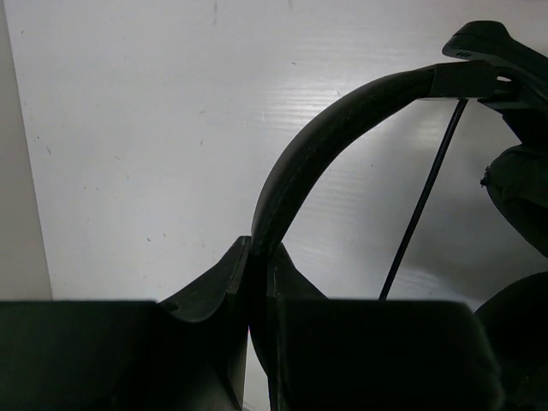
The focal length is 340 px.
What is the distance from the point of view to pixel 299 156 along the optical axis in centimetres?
10.8

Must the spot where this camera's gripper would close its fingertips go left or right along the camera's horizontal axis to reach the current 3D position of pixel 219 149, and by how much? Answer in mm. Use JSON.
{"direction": "left", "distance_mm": 41}

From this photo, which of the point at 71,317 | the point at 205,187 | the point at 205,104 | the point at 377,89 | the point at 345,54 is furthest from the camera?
the point at 205,187

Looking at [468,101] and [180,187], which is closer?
[468,101]

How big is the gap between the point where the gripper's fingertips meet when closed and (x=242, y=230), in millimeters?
150

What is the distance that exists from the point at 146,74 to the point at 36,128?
208mm

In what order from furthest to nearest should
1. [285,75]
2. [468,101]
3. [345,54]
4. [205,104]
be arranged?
[205,104] > [285,75] > [345,54] > [468,101]

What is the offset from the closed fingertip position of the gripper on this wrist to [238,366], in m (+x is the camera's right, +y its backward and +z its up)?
(-0.003, 0.068, -0.022)

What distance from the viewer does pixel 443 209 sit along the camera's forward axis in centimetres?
21.6

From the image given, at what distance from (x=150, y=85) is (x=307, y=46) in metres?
0.158

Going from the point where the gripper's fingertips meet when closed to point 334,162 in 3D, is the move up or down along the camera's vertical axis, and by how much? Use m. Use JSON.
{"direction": "up", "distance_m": 0.050}

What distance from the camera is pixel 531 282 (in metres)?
0.163

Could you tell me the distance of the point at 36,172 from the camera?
437 mm

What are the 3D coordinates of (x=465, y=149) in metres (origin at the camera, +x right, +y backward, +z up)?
(0.116, -0.202, 0.036)

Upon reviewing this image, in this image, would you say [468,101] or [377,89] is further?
[468,101]

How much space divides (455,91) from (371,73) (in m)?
0.121

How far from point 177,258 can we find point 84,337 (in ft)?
1.071

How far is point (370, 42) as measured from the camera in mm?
213

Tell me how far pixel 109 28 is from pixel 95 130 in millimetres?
104

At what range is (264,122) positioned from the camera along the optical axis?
26.3 centimetres

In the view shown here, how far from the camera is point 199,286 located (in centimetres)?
9.0

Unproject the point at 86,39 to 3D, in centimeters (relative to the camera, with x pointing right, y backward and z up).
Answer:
(-19.0, -33.5, 17.0)

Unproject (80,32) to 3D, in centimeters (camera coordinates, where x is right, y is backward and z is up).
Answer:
(-19.5, -33.6, 17.8)

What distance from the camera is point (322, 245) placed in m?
0.264

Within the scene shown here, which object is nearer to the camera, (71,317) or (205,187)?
(71,317)

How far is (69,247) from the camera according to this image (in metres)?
0.440

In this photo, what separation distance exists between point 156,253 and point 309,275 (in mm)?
177
